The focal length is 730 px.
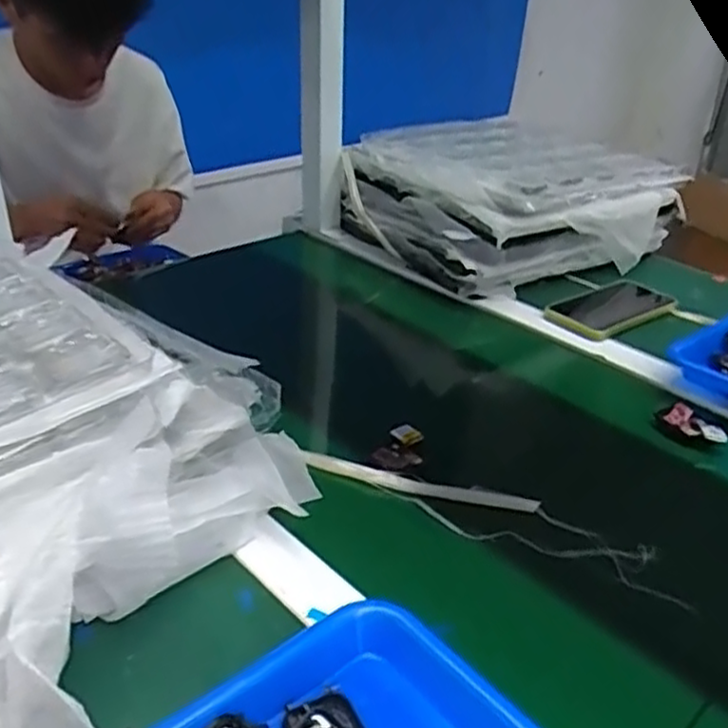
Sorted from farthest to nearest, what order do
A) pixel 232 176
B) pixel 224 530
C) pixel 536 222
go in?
pixel 232 176 → pixel 536 222 → pixel 224 530

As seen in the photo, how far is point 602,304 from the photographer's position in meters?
0.907

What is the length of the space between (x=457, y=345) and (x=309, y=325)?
313 millimetres

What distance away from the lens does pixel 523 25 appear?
1951mm

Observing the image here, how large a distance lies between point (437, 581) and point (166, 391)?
10.92 inches

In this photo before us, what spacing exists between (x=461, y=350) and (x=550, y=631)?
36.1cm

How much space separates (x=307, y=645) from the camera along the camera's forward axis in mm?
396

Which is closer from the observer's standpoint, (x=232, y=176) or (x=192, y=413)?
(x=192, y=413)

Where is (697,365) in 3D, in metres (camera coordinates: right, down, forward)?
(0.309, 0.001, 0.678)

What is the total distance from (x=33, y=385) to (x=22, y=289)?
0.143 metres

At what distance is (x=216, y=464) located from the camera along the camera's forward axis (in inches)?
17.94

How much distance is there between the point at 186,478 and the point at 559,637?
0.327 metres

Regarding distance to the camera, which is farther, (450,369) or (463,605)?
(450,369)

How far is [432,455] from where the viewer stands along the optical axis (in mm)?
994

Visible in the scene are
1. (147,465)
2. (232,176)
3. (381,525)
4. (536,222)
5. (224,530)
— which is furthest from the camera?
(232,176)

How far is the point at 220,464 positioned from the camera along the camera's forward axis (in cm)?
45.6

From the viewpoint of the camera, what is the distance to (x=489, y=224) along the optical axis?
0.804 m

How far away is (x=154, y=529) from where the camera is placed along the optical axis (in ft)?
1.190

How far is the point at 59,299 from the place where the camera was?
1.640ft

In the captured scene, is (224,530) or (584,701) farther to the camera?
(584,701)

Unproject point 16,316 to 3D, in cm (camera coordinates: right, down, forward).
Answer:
(-22.6, -3.1, 47.6)

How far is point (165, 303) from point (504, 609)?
65.0 cm

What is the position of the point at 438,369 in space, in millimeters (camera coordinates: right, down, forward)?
(94, 7, 923)
